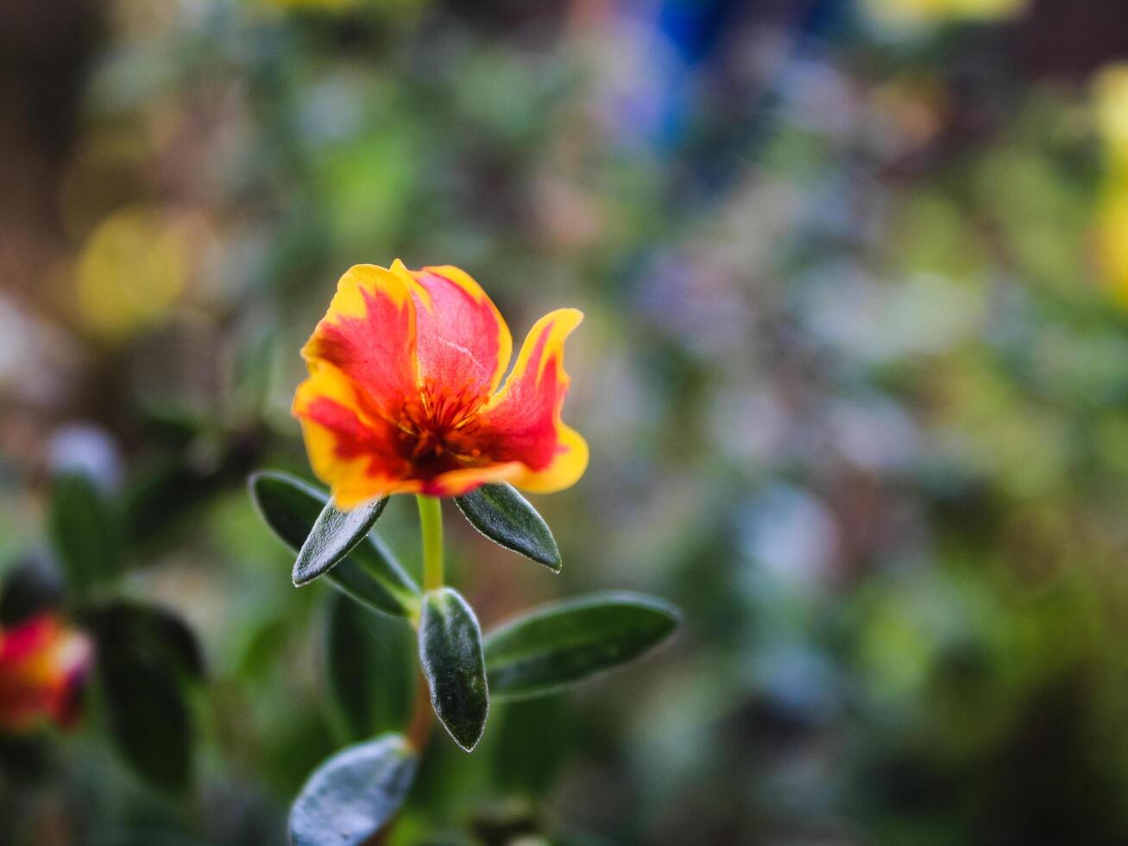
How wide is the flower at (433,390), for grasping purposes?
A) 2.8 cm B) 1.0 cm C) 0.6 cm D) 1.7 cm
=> A) 2.8 cm
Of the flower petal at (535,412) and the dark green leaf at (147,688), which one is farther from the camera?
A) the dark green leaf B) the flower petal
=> A) the dark green leaf
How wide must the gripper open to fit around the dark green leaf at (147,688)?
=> 1.1 cm
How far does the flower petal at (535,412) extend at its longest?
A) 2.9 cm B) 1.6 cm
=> B) 1.6 cm
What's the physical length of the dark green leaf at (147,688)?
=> 2.2 cm
